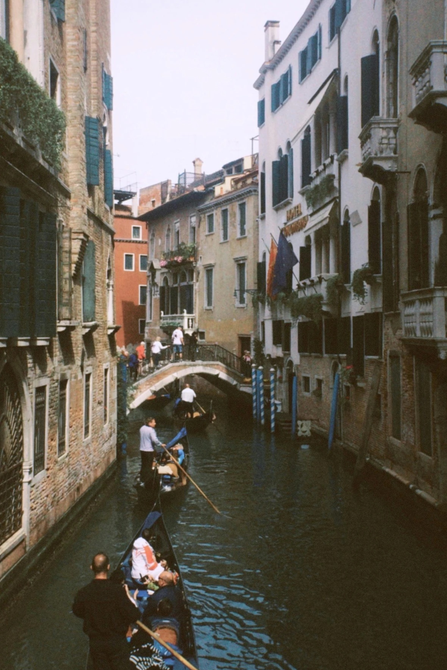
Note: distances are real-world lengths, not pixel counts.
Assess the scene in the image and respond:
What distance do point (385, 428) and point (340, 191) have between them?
6.29 meters

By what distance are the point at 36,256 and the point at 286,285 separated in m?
14.6

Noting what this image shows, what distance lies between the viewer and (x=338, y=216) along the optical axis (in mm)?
18575

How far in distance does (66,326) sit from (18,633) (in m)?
4.44

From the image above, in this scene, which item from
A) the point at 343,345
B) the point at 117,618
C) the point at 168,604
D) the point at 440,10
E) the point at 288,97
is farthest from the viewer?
the point at 288,97

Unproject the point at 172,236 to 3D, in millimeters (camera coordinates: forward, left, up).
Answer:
(37513, 2419, 4699)

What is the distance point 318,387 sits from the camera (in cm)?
2122

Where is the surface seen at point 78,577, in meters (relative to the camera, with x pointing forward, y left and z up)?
(9.70, 1.75, -2.93)

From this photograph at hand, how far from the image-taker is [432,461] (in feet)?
37.5

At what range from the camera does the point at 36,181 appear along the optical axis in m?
9.96

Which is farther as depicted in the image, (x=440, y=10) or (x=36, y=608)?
(x=440, y=10)

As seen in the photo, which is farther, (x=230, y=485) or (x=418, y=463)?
(x=230, y=485)

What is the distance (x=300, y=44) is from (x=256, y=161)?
13.1m

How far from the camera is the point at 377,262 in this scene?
14.6 m

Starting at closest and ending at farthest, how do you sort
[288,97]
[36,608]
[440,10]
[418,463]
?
[36,608] < [440,10] < [418,463] < [288,97]

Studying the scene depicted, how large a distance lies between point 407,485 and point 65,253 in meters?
6.38

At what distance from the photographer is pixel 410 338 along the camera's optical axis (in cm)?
1081

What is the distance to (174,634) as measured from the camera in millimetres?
6513

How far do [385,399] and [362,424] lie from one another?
2364 mm

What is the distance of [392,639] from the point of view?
26.2ft

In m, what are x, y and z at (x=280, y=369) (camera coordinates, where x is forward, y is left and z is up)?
(25.51, -1.81, -1.11)

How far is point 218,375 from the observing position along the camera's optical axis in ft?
92.0

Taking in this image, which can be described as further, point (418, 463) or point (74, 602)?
point (418, 463)
